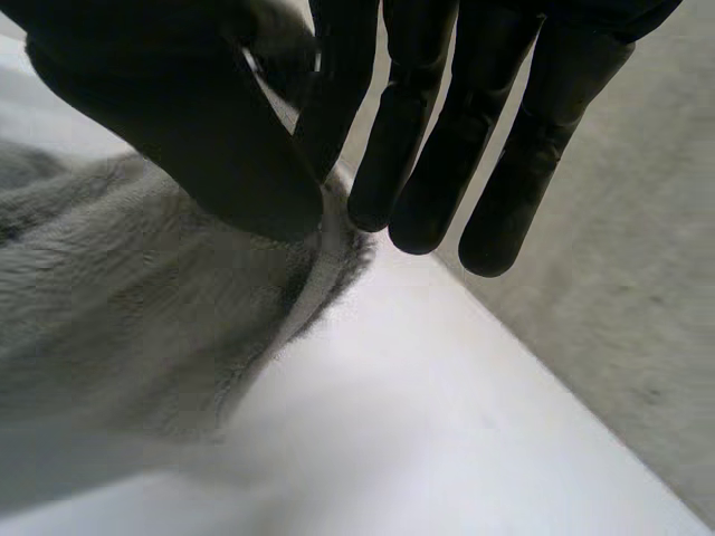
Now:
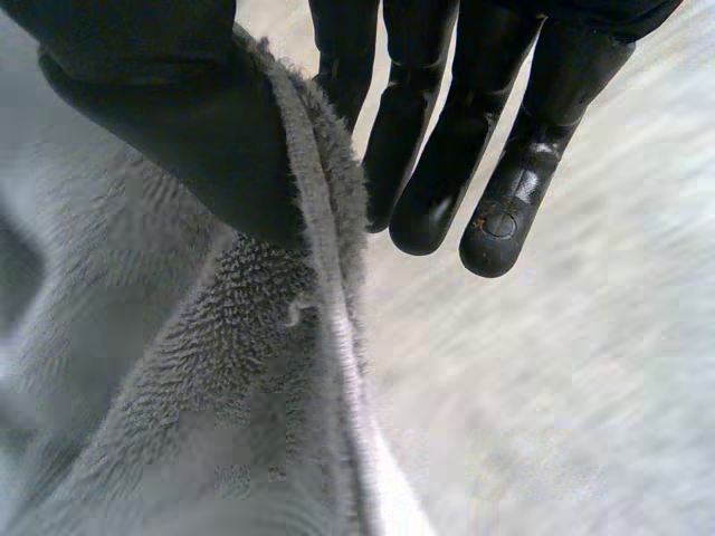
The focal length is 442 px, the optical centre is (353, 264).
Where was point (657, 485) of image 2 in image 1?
out of view
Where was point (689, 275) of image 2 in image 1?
out of view
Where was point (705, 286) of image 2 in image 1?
out of view
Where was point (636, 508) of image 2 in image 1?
out of view
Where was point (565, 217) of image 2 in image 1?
out of view
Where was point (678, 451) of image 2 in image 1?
out of view
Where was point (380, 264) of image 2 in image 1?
[594, 257]
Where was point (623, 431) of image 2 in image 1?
out of view
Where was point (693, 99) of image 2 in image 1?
out of view
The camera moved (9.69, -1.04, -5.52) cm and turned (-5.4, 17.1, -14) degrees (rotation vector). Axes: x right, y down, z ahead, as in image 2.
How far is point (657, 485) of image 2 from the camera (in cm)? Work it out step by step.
Match in image 1: out of view, so can't triangulate
Estimated depth ≈ 56.9 cm
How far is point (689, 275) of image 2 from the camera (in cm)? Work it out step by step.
Match in image 1: out of view, so can't triangulate
Estimated depth ≈ 56.8 cm
